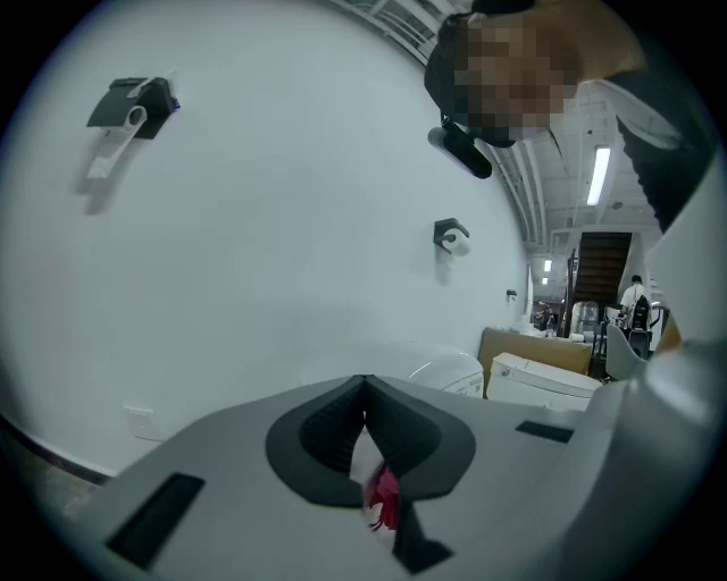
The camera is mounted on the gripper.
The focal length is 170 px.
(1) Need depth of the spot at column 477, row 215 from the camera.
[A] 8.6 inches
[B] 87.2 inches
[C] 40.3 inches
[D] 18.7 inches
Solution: C
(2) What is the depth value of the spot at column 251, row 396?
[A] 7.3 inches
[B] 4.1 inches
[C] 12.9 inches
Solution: C
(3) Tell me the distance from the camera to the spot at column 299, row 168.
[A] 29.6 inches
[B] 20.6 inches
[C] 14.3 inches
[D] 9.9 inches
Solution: C
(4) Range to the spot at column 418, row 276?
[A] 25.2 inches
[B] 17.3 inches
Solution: A
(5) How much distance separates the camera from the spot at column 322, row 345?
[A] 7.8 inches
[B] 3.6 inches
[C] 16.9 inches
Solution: C
